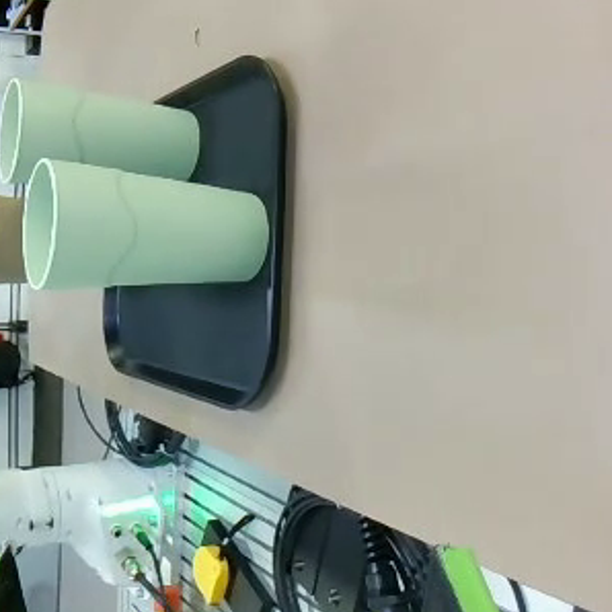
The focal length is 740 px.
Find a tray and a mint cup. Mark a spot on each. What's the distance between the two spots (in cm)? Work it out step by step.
Tray: pixel (200, 341), depth: about 61.4 cm
Mint cup: pixel (101, 228), depth: about 45.1 cm
Gap across the image: about 8.8 cm
Depth gap = 61.4 - 45.1 = 16.3 cm
Total distance = sqrt(gap across the image^2 + depth gap^2) = sqrt(8.8^2 + 16.3^2) = 18.5 cm
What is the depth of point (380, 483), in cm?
41.8
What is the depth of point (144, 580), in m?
0.977
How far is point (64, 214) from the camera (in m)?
0.438
